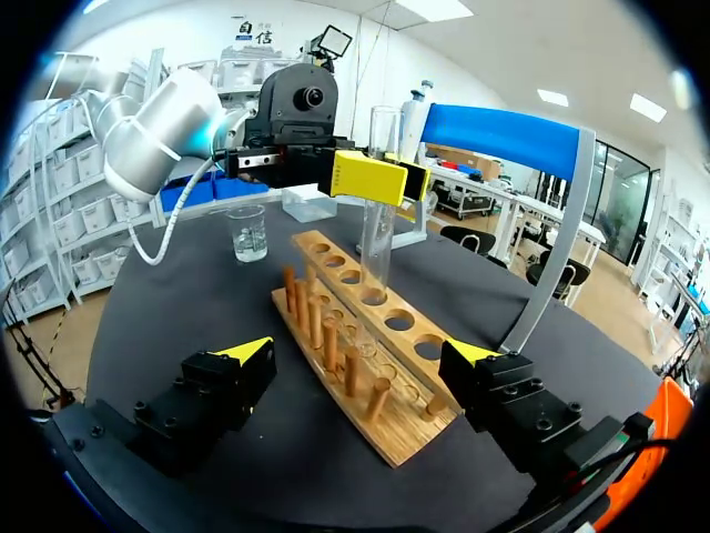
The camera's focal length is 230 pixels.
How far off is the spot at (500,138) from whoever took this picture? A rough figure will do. The spot at (500,138) sits 22 cm from the camera.
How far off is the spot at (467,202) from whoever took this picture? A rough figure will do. The spot at (467,202) sits 303 cm from the camera.
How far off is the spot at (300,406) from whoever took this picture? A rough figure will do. The spot at (300,406) sits 17 cm from the camera.
